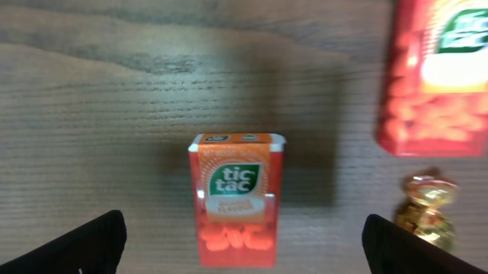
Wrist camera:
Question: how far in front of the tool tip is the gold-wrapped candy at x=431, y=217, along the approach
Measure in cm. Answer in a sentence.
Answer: Ignoring sideways offset, the gold-wrapped candy at x=431, y=217 is ahead of the fingertips along the approach axis by 2.2 centimetres.

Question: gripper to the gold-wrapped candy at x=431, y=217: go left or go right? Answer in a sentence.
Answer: Aligning the TCP with the gold-wrapped candy at x=431, y=217 requires a shift to the right.

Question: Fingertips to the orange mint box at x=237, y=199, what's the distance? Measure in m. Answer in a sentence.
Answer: Right now, the orange mint box at x=237, y=199 is 0.012 metres from the gripper tips.

